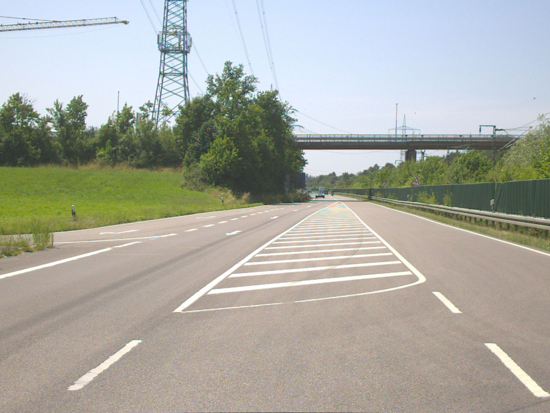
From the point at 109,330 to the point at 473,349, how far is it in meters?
3.97

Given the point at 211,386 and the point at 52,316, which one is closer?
the point at 211,386

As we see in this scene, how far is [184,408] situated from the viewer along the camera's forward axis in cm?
844

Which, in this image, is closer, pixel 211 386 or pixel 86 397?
pixel 86 397

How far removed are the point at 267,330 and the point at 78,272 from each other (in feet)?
30.3

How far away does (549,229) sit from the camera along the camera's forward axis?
3652cm

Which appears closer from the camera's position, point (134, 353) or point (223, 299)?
point (134, 353)

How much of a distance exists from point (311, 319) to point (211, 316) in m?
1.22

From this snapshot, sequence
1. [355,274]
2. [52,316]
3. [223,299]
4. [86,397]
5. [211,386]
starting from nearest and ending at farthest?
[86,397] → [211,386] → [52,316] → [223,299] → [355,274]

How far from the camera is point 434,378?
9.74 meters

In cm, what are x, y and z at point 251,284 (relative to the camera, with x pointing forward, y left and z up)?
(1901, 38, -125)

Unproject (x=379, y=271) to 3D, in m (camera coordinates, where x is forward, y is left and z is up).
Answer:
(22.35, -1.98, -1.22)

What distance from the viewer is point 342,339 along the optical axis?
1211cm

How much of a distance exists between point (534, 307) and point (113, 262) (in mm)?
11271

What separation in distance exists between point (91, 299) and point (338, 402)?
835 cm

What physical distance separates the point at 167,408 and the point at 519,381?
298 cm

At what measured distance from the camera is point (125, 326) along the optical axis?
43.6ft

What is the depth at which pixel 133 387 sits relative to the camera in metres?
9.30

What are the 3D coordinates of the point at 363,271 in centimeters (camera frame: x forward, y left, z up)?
(2241, -169, -122)

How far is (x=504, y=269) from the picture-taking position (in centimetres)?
2300

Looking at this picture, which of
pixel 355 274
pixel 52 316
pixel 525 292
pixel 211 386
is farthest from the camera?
pixel 355 274

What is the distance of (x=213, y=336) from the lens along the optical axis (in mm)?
12357

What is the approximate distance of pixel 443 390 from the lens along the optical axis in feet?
29.9
